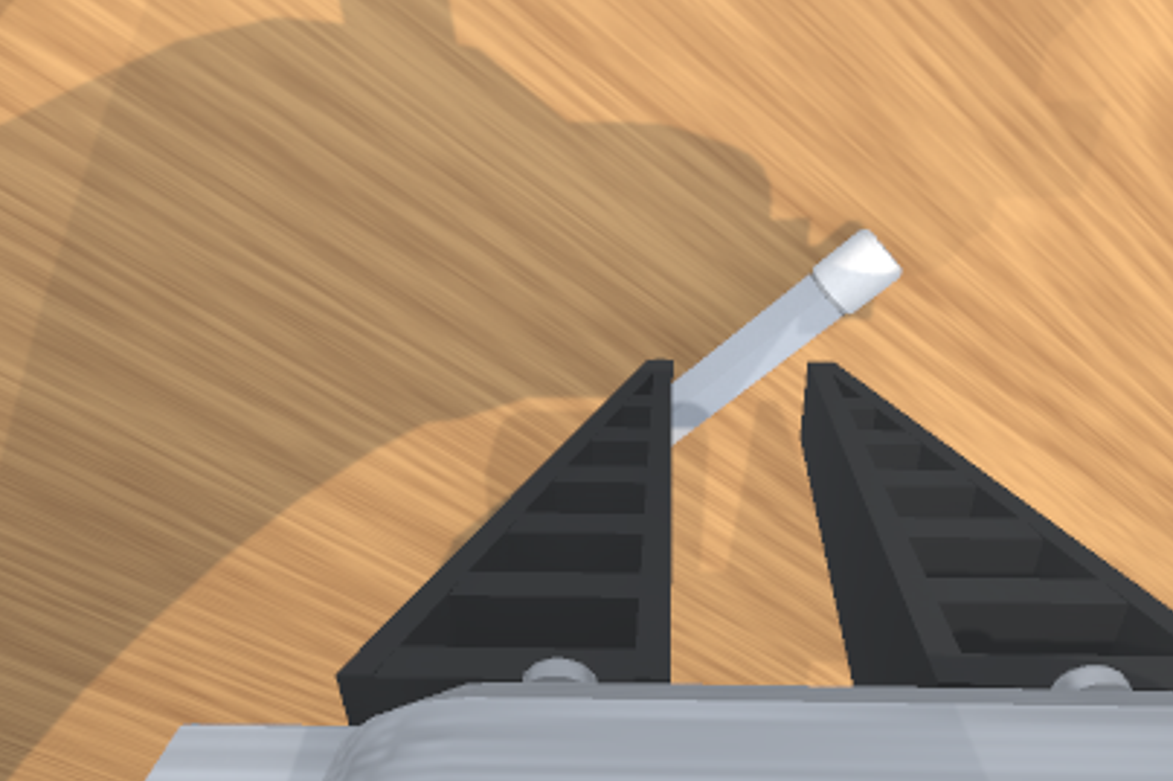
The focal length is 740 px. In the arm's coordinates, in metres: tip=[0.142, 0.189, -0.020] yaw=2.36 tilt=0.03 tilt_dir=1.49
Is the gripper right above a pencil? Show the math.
Pencil: pixel (785, 329)
Going straight down, the gripper lands at: (721, 304)
Gap right in the picture ≈ 0.010 m
Gap up in the picture ≈ 0.000 m
Picture right, in the arm's axes = (cos(yaw), sin(yaw)) = (cos(2.36), sin(2.36)) = (-0.710, 0.704)
Picture up, in the arm's axes = (-sin(yaw), cos(yaw)) = (-0.704, -0.710)
Move = gap right × picture right + gap up × picture up = 0.010 × (-0.710, 0.704) + 0.000 × (-0.704, -0.710) = (-0.007, 0.007) m
Goal = tip + move = (0.142, 0.189) + (-0.007, 0.007) = (0.135, 0.196) m
Length of the move = √((-0.007)² + 0.007²) = 0.010 m
Lined up (within 0.02 m)? 0.010 < 0.02, so yes
